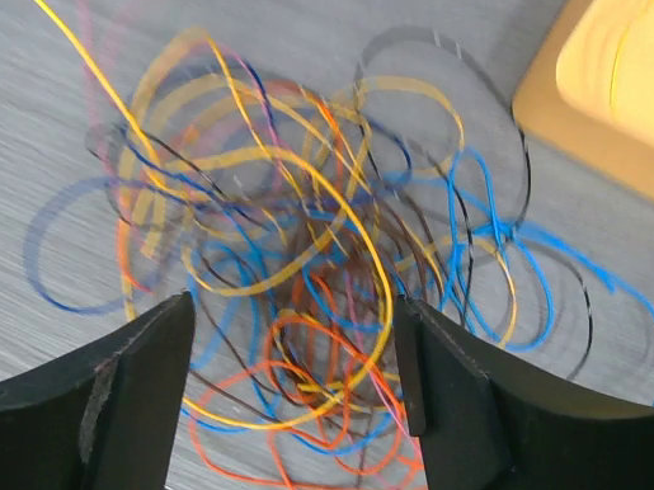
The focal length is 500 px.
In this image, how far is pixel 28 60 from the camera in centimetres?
27.1

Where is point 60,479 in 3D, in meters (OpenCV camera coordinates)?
(-0.038, 0.033, 0.068)

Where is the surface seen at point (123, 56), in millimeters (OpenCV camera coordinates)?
(-113, -104, 270)

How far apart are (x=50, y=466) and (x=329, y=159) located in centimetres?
21.9

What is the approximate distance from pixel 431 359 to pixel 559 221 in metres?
0.184

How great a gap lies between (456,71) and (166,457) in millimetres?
234

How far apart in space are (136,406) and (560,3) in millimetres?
285

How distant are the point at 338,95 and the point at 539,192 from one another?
4.66 inches

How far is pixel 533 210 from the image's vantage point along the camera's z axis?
0.268m

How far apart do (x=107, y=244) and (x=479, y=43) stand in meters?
0.229

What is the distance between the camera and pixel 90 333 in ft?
0.886

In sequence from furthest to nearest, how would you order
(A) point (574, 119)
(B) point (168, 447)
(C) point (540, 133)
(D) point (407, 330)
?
(C) point (540, 133), (A) point (574, 119), (D) point (407, 330), (B) point (168, 447)

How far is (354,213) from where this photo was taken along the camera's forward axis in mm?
265

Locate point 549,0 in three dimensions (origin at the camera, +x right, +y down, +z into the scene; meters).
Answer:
(0.118, -0.130, 0.268)

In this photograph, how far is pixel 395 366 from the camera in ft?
0.870

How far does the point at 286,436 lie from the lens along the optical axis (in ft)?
0.883

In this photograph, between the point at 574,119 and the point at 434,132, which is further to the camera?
the point at 434,132

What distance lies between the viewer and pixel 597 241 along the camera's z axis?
26.8 cm

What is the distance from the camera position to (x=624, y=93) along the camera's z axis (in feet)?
0.875

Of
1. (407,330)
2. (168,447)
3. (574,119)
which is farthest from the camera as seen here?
(574,119)

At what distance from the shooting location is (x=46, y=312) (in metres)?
0.271

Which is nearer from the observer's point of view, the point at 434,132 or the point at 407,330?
the point at 407,330

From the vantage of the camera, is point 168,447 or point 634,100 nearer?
point 168,447
